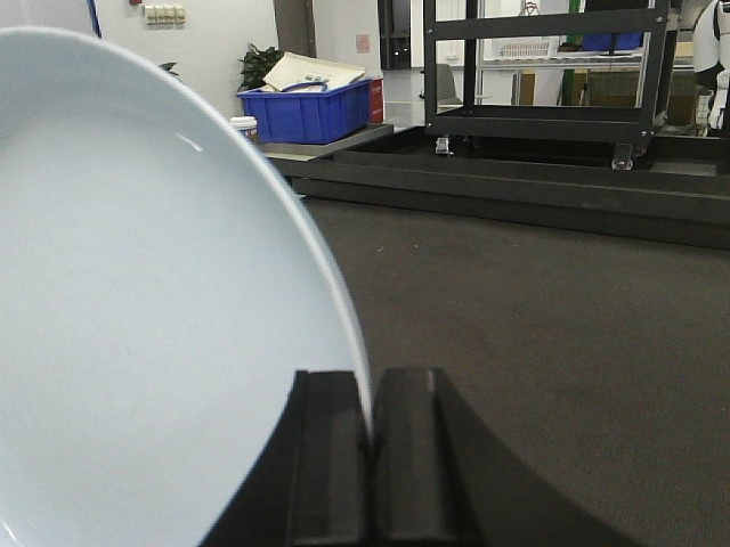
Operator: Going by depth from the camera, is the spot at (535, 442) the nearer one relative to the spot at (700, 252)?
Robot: Yes
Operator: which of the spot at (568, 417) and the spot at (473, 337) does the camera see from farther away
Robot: The spot at (473, 337)
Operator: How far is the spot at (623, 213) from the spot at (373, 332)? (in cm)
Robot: Roughly 48.9 centimeters
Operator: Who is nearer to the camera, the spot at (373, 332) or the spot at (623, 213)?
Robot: The spot at (373, 332)
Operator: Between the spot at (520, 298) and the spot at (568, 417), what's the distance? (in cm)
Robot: Roughly 25.0 centimeters
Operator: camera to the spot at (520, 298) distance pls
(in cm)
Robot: Roughly 76.4 centimeters
